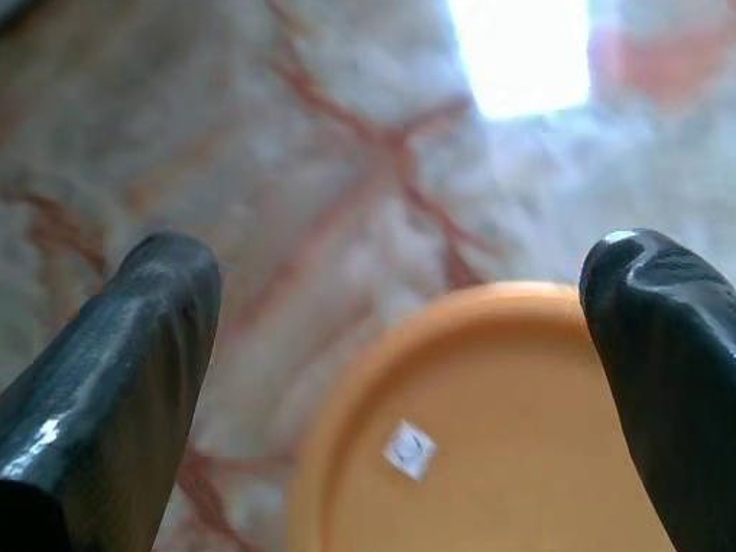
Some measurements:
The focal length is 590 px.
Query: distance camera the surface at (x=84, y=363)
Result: 6.4 cm
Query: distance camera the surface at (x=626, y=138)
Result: 25.0 cm
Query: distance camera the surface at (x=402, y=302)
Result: 25.4 cm
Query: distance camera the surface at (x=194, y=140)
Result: 34.2 cm
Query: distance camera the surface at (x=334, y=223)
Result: 28.4 cm
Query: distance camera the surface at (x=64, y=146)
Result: 38.3 cm
